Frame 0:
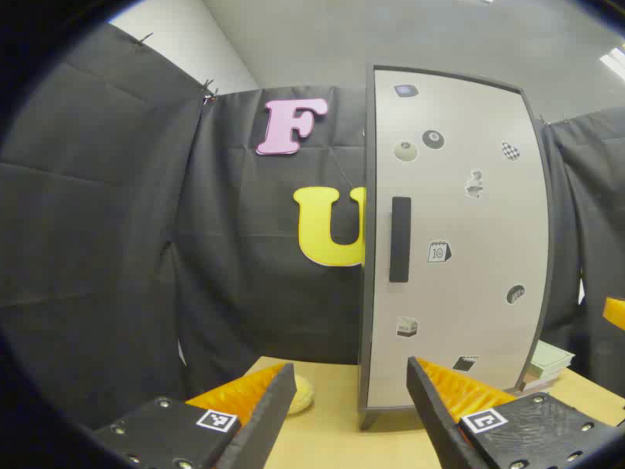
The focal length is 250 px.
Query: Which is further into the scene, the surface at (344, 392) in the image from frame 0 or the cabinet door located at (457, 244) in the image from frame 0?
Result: surface at (344, 392) in the image from frame 0
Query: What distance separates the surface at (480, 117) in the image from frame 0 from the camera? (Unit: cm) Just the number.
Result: 36.0
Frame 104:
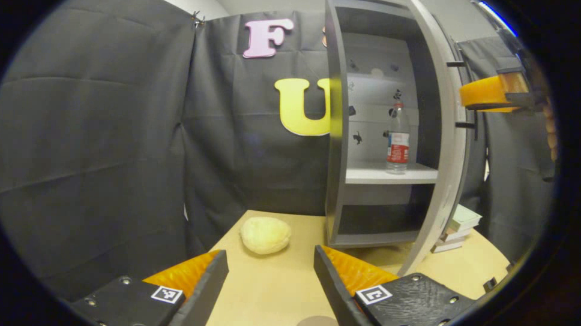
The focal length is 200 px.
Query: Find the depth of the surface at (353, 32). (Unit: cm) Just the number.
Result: 63.2
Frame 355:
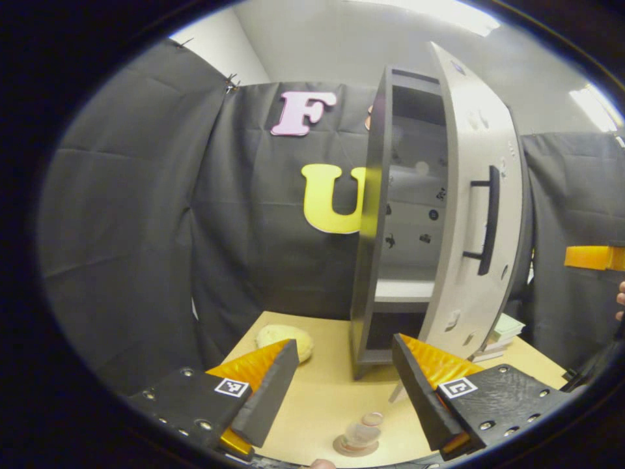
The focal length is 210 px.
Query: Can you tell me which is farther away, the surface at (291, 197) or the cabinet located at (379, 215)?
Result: surface at (291, 197)
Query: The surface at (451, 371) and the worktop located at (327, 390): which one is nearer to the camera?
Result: surface at (451, 371)
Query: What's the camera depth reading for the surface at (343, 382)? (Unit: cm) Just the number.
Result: 48.7
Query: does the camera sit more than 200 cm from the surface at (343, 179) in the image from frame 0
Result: no
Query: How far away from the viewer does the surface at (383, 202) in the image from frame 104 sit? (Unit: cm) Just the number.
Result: 74.3
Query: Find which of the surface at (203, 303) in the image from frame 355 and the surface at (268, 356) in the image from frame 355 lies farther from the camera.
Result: surface at (203, 303) in the image from frame 355
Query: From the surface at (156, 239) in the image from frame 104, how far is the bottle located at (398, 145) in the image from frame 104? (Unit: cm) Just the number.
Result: 112.1
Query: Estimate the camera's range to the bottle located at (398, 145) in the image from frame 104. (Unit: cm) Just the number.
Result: 49.1
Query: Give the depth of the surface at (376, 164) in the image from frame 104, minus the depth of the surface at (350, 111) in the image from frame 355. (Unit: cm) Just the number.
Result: -22.6
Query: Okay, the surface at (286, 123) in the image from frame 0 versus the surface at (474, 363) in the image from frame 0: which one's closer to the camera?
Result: surface at (474, 363) in the image from frame 0
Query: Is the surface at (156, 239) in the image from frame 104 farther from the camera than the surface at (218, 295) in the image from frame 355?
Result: no
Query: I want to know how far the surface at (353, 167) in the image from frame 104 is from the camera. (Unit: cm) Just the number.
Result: 61.5
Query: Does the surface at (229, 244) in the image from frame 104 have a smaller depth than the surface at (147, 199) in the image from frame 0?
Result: yes
